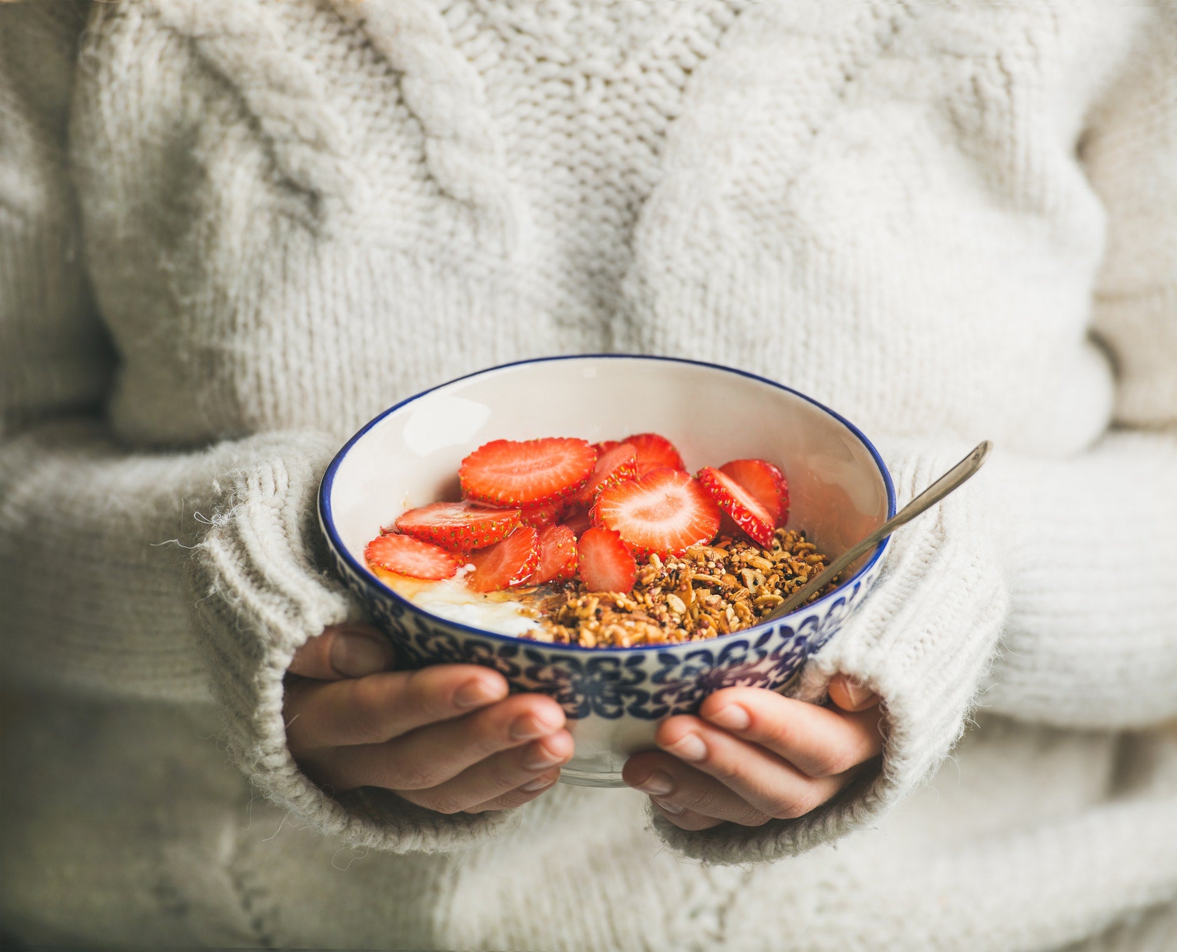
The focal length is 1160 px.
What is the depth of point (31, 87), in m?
0.390
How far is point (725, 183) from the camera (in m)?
0.381
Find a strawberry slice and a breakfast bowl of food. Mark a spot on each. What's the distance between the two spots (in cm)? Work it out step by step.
Strawberry slice: at (526, 470), depth ≈ 33.3 cm
Breakfast bowl of food: at (606, 533), depth ≈ 30.7 cm
Gap in the image plane ≈ 2.8 cm
Depth gap = 33.3 − 30.7 = 2.6 cm
Distance = √(gap in the image plane² + depth gap²) = √(2.8² + 2.6²) = 3.8 cm
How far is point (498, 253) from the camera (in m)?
0.385
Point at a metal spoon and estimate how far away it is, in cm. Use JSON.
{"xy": [887, 527], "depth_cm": 28.1}
